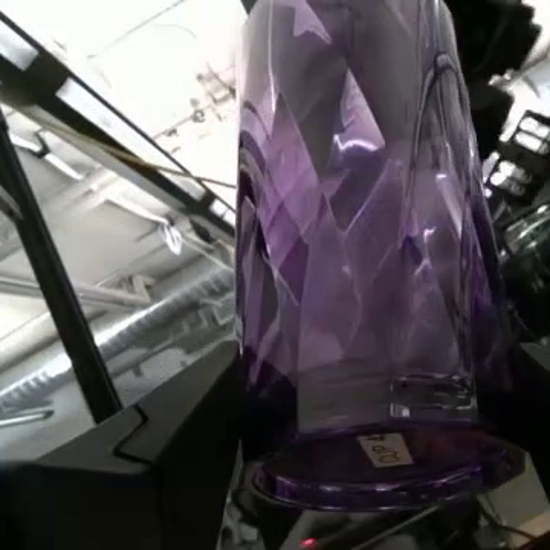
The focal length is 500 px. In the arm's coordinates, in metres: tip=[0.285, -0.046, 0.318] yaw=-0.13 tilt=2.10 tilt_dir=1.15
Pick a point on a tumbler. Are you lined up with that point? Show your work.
Tumbler: at (370, 243)
Going straight down, the gripper lands at: (445, 472)
Gap right in the picture ≈ 0.004 m
Gap up in the picture ≈ -0.022 m, after correcting for the viewing angle (in raw pixels, the point is above the landing spot)
Picture right, in the arm's axes = (cos(yaw), sin(yaw)) = (cos(-0.13), sin(-0.13)) = (0.992, -0.130)
Picture up, in the arm's axes = (-sin(yaw), cos(yaw)) = (0.130, 0.992)
Move = gap right × picture right + gap up × picture up = 0.004 × (0.992, -0.130) + (-0.022) × (0.130, 0.992) = (0.001, -0.022) m
Goal = tip + move = (0.285, -0.046) + (0.001, -0.022) = (0.286, -0.068) m
Length of the move = √(0.001² + (-0.022)²) = 0.022 m
Lined up (within 0.02 m)? 0.022 ≥ 0.02, so no
